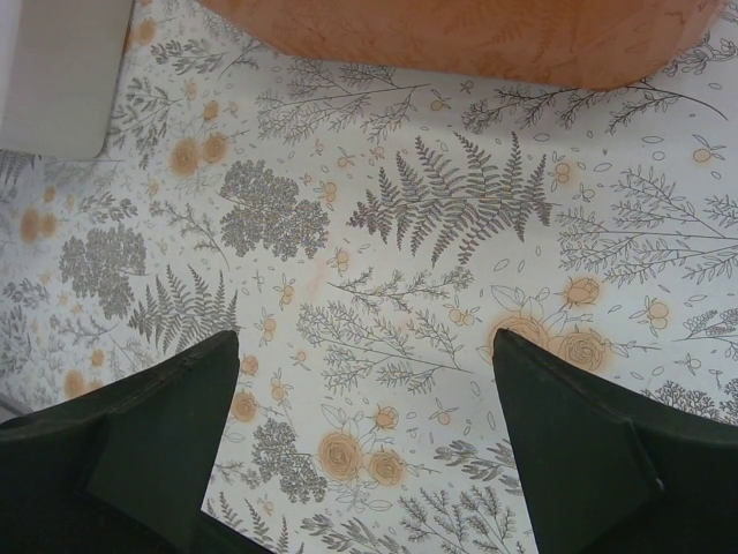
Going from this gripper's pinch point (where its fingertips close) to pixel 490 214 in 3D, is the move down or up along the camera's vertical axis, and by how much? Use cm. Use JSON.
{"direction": "up", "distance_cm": 6.8}

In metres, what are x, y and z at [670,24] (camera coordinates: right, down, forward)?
(0.138, -0.117, 0.205)

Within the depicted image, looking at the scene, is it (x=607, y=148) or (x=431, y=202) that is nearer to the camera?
(x=607, y=148)

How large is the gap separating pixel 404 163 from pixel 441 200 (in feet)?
0.142

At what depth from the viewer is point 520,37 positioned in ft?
0.752

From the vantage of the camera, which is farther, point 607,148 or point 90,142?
point 90,142

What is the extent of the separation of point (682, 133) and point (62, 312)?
63.5 cm

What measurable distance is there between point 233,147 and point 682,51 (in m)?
0.354

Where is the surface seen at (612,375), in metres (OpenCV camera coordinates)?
(0.156, 0.060, 0.289)

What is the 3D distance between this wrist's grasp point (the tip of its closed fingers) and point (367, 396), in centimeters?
22.6

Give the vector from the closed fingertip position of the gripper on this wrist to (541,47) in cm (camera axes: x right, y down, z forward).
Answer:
(9.2, -14.2, 8.7)

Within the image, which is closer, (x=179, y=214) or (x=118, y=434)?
(x=118, y=434)

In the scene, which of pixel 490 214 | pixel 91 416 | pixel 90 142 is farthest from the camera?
pixel 90 142

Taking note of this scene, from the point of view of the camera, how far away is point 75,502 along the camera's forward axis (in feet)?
0.219

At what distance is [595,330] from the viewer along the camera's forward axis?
0.294 meters

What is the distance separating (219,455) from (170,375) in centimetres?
37.1

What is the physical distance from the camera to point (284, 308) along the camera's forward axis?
400mm

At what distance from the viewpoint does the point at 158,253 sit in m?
0.471

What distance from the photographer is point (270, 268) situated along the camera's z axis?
408 mm

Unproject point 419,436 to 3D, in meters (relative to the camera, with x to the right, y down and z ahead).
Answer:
(0.038, 0.118, 0.344)

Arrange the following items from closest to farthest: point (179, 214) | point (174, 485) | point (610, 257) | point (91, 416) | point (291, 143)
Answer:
point (91, 416) < point (174, 485) < point (610, 257) < point (291, 143) < point (179, 214)

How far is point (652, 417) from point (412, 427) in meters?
0.284

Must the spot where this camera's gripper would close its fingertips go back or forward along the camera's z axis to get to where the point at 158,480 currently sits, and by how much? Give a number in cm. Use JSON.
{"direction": "back", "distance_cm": 5.6}

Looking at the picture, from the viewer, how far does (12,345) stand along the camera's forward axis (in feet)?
1.927

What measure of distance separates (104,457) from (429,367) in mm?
284

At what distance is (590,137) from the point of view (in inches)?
11.73

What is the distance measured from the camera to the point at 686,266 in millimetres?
273
